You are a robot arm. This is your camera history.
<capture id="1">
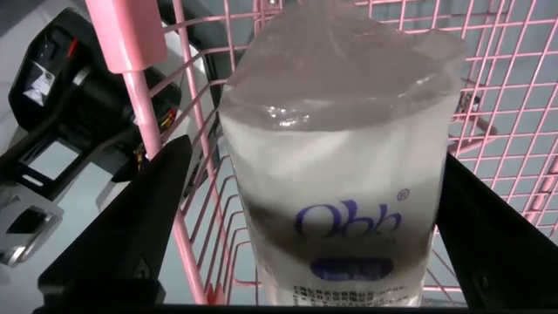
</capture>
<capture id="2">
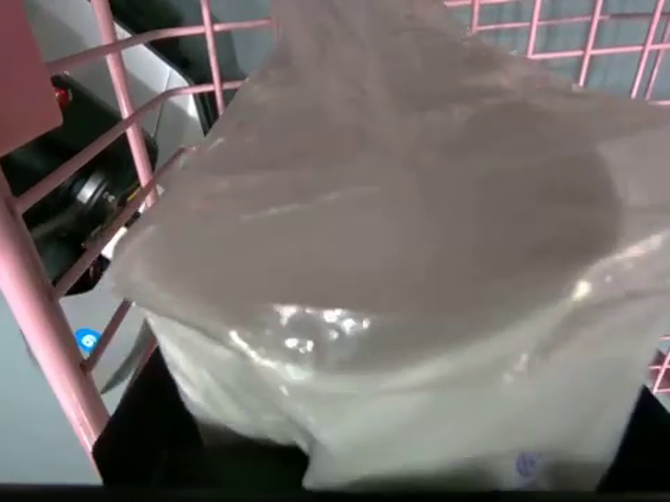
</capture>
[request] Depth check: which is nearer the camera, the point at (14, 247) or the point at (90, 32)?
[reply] The point at (14, 247)
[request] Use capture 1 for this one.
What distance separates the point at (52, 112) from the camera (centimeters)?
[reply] Approx. 63.2 cm
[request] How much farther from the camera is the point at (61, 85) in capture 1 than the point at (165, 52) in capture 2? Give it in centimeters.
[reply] 11.2 cm
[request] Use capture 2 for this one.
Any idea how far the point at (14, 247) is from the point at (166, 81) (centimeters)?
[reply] Approx. 49.4 cm
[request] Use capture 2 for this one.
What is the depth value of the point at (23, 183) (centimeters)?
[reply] Approx. 62.9 cm
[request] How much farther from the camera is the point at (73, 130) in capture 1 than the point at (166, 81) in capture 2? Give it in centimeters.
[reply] 11.7 cm
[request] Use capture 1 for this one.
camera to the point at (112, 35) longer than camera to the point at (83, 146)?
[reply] No
